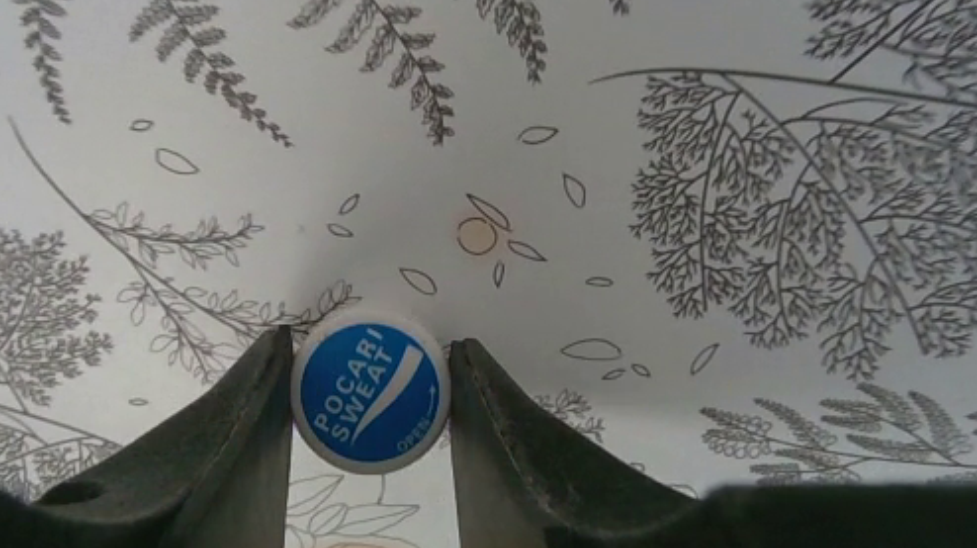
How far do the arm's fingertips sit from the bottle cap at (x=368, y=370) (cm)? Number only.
1.4
